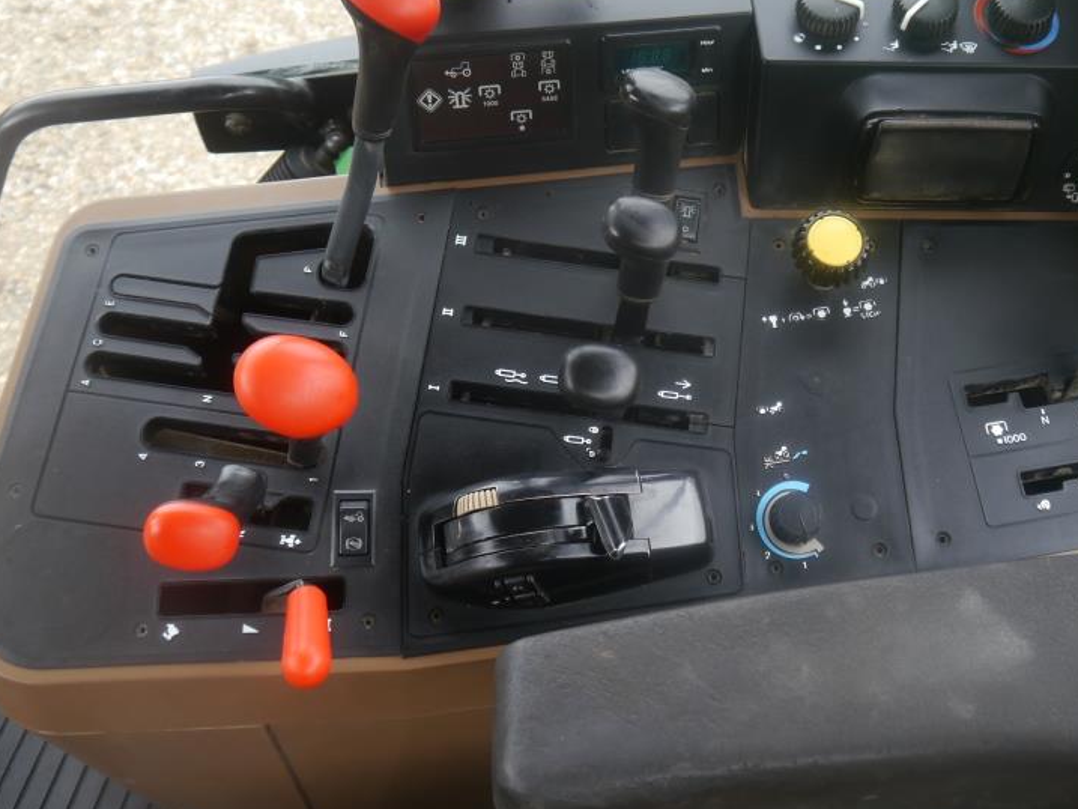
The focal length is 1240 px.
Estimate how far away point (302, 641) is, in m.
0.646
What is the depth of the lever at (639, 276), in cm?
69.3
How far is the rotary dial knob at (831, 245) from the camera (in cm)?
75.9
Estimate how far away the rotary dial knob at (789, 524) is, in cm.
70.6
